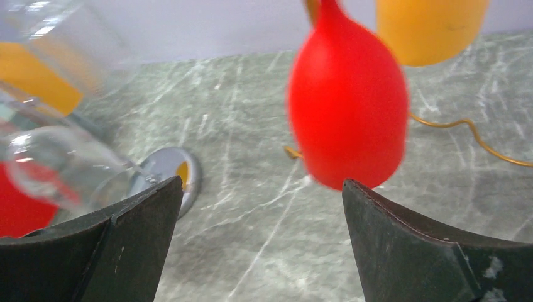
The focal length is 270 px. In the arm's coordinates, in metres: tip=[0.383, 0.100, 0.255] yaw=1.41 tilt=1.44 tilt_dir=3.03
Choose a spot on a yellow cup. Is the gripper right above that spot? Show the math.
Yellow cup: pixel (428, 28)
Spot straight below the gripper: (334, 260)
Offset right in the picture ≈ 0.118 m
Offset up in the picture ≈ 0.117 m
Picture right, in the arm's axes = (cos(yaw), sin(yaw)) = (cos(1.41), sin(1.41)) = (0.160, 0.987)
Picture up, in the arm's axes = (-sin(yaw), cos(yaw)) = (-0.987, 0.160)
Move = offset right · picture right + offset up · picture up = 0.118 · (0.160, 0.987) + 0.117 · (-0.987, 0.160) = (-0.097, 0.135) m
Target = tip + move = (0.383, 0.100) + (-0.097, 0.135) = (0.286, 0.235) m
Distance to move = √((-0.097)² + 0.135²) = 0.166 m
Lined up (within 0.02 m)? 0.166 ≥ 0.02, so no
